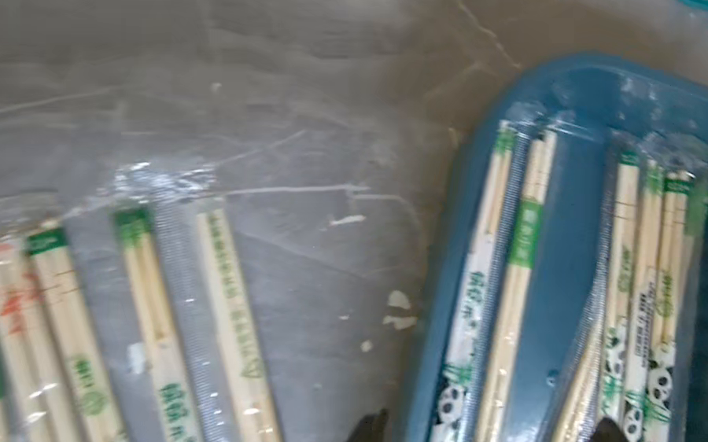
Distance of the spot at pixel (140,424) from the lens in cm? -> about 22.1 cm
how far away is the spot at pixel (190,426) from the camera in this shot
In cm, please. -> about 21.8 cm
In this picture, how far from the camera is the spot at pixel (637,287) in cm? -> about 22.7 cm
